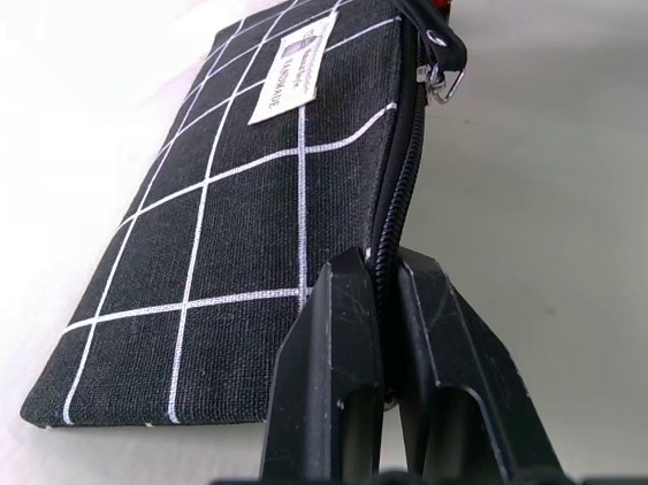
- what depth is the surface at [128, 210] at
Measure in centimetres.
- 19.5 centimetres from the camera.
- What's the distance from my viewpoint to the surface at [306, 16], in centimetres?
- I'd estimate 19.6 centimetres.
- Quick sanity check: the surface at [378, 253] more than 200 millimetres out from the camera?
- No.
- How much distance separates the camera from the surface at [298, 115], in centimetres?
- 14.8 centimetres from the camera.
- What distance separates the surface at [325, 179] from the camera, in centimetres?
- I'd estimate 12.5 centimetres.
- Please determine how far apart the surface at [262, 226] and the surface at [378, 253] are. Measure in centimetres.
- 5.3 centimetres or so.
